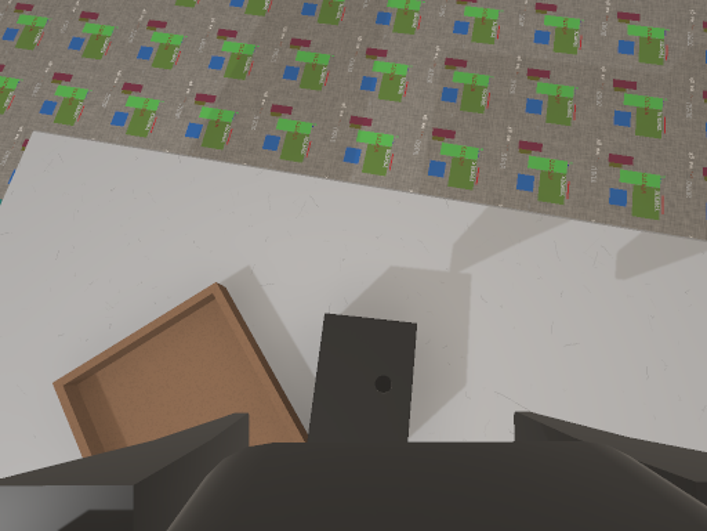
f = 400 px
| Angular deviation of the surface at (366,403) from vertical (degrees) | 90 |
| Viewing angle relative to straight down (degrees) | 15 |
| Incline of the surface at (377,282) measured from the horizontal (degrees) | 0 |
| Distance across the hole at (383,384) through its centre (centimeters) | 0.8 |
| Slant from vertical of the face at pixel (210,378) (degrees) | 90 |
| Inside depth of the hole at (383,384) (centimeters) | 0.6 |
